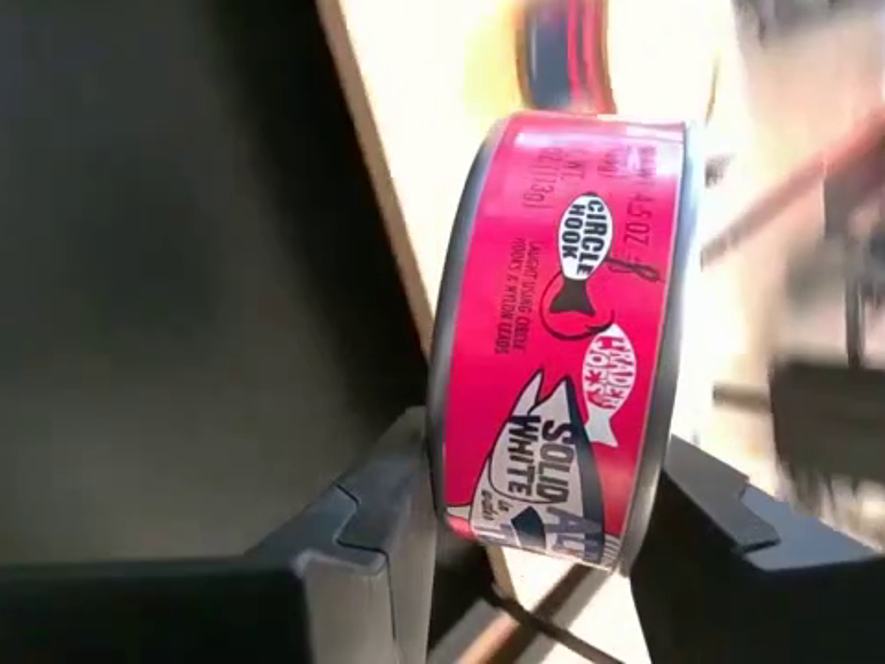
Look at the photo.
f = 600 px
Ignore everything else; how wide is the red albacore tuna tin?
3.0 centimetres

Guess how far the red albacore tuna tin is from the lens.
7.4 centimetres

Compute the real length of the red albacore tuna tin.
6.1 centimetres

